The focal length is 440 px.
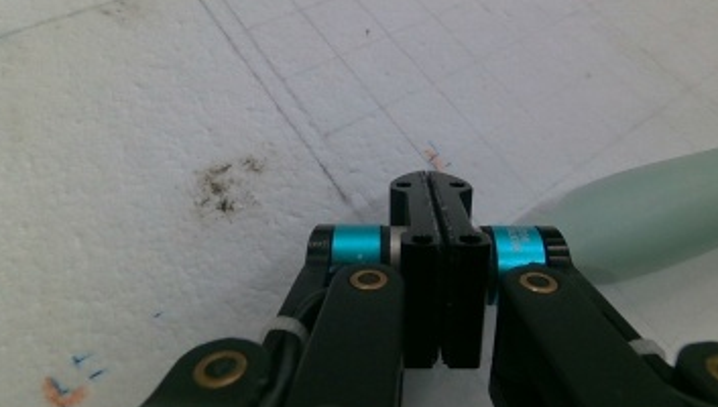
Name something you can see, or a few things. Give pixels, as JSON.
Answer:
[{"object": "handle", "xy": [696, 194]}]

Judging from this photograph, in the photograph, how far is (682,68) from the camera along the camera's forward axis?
0.148 metres

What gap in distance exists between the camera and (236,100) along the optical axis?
0.126 m

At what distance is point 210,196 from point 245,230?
13 millimetres

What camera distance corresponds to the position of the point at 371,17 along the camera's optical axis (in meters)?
0.145

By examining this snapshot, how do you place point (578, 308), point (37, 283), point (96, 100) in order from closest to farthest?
point (578, 308)
point (37, 283)
point (96, 100)

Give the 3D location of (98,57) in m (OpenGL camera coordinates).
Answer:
(-0.075, 0.042, -0.129)

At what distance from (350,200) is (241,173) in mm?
29

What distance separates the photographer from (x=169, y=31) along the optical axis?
135 millimetres

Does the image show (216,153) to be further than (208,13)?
No

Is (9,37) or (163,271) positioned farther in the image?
(9,37)

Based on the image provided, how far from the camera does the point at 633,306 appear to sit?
0.352ft

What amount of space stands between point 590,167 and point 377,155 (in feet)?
0.208

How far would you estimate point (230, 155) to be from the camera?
0.387ft

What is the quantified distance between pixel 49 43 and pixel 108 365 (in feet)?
0.310

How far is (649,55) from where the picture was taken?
0.491ft

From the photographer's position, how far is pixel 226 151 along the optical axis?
11.8 cm

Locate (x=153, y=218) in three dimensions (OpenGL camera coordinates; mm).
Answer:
(-49, -4, -109)
